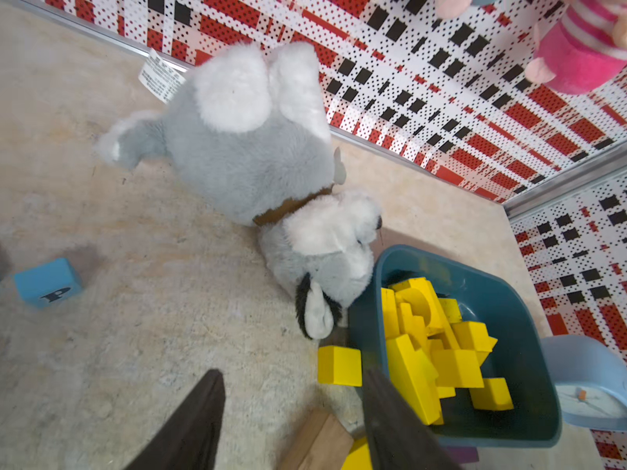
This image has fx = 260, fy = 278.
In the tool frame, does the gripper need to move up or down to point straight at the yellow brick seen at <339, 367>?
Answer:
down
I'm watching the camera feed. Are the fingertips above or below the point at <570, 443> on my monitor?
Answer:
above
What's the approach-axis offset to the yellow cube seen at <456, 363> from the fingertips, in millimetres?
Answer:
approximately 104 mm
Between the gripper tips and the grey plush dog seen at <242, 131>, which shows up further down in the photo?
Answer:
the gripper tips
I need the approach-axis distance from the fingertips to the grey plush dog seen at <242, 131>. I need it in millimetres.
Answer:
approximately 156 mm
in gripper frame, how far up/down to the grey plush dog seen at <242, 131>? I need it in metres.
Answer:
up by 0.061 m
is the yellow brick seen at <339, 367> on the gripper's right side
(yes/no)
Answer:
yes
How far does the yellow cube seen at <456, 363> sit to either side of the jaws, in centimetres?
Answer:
right by 15.2 cm
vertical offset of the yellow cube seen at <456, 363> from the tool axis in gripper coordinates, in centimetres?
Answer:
down by 12.3 cm
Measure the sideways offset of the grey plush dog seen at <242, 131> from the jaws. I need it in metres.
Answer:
left by 0.039 m
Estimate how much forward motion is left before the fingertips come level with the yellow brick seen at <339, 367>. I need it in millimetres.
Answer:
approximately 98 mm
